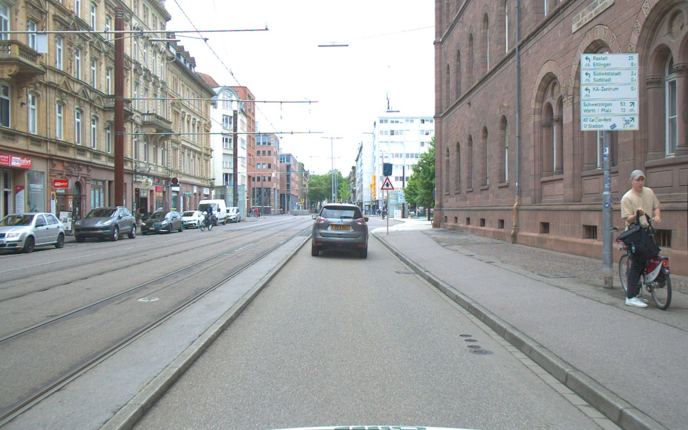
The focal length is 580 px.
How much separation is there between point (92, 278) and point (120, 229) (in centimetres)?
2017

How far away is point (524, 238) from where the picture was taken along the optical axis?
70.1 ft

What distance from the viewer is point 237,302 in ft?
27.1

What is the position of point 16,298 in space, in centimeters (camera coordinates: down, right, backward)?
(124, -501, -870)

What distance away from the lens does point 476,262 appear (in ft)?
48.2

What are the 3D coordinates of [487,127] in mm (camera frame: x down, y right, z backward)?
(-3884, 6682, -28071)

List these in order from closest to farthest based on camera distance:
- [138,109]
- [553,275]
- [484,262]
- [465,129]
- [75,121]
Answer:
[553,275], [484,262], [465,129], [75,121], [138,109]

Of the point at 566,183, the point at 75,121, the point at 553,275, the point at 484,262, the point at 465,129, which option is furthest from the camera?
the point at 75,121

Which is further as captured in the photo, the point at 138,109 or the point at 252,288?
the point at 138,109

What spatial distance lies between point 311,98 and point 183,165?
3225 centimetres

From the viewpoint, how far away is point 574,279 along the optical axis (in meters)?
10.7

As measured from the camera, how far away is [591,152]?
17.0 metres

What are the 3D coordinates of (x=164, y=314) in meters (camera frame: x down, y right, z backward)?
(1.26, -2.36, -7.40)

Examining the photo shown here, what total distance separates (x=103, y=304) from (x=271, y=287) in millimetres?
3089

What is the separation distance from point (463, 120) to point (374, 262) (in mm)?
18488

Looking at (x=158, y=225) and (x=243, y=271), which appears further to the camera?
(x=158, y=225)

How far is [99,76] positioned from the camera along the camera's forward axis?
39742 millimetres

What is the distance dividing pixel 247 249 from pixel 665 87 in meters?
12.3

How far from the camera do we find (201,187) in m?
68.9

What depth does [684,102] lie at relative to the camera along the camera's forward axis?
12356mm

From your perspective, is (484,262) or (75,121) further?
(75,121)

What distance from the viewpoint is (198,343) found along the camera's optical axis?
19.0ft

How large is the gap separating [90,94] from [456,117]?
23411 mm
